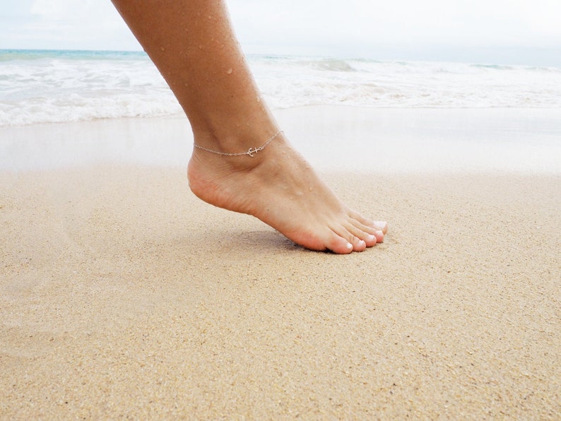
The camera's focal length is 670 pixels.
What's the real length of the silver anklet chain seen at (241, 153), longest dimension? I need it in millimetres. 95 mm.
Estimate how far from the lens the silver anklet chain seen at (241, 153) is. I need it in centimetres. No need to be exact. 72 cm.
